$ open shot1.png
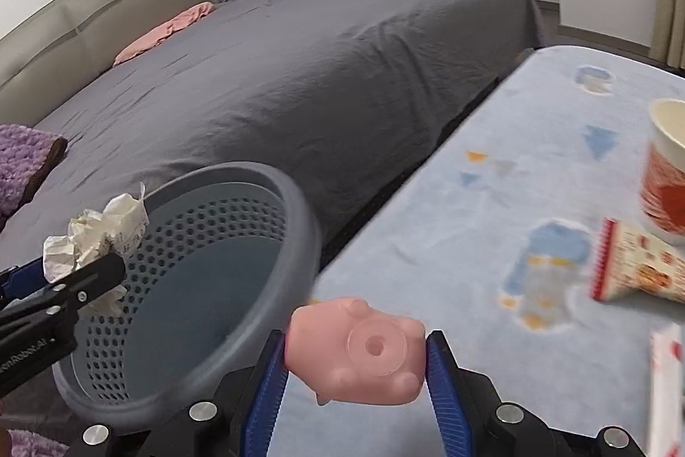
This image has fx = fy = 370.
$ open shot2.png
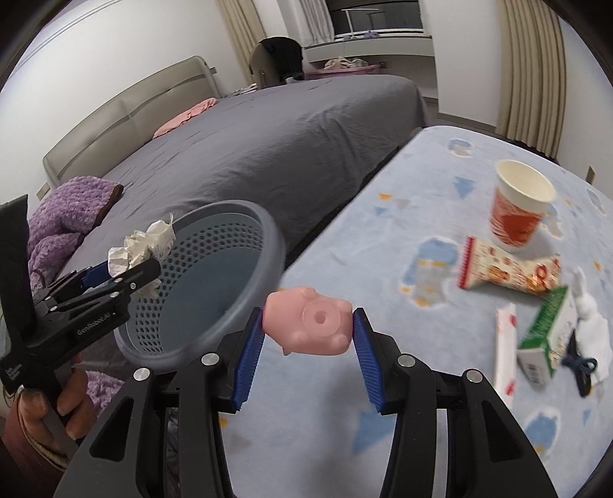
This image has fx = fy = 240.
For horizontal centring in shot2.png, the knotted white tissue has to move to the right.
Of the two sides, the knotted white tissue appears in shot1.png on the left.
